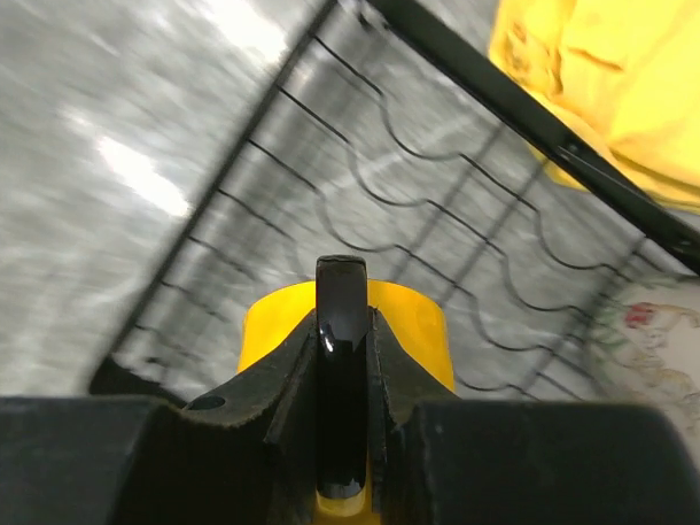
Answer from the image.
[INFO] farther item, the mug at (411, 318) vs the spot at (82, 195): the spot at (82, 195)
[INFO] the spot at (171, 280)/the spot at (690, 356) farther from lens: the spot at (171, 280)
[INFO] the spot at (138, 85) camera distance: 29.0 centimeters
[INFO] straight-line distance the mug at (411, 318) to the spot at (138, 85): 24.2 centimeters
[INFO] the spot at (655, 321) depth value: 25.9 centimeters
[INFO] the spot at (555, 134) distance from viewpoint: 24.9 centimeters
[INFO] the spot at (473, 376) camera depth: 31.6 centimeters
